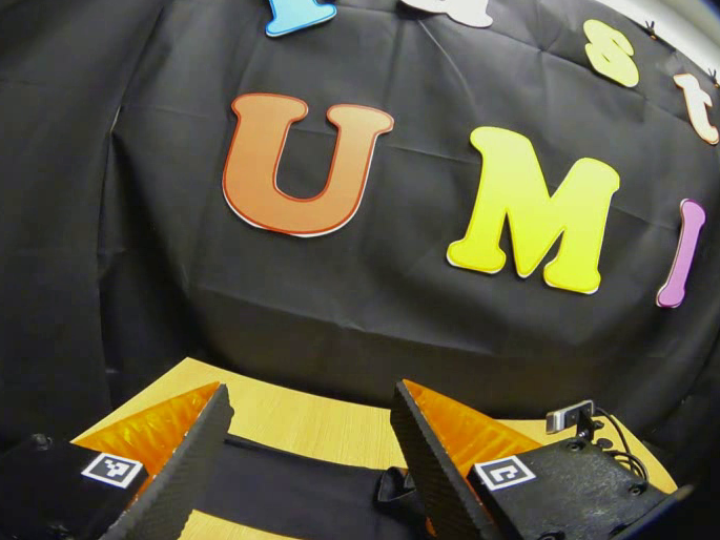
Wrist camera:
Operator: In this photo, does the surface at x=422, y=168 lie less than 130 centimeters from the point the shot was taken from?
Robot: Yes.
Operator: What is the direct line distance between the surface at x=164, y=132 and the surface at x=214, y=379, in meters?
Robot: 0.590 meters.
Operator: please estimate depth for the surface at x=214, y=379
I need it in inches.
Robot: 24.0 inches.
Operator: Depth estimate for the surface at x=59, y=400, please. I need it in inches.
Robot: 19.9 inches.
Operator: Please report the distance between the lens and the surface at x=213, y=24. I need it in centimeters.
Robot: 52.9 centimeters.
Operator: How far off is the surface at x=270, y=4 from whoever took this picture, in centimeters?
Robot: 54.7 centimeters.
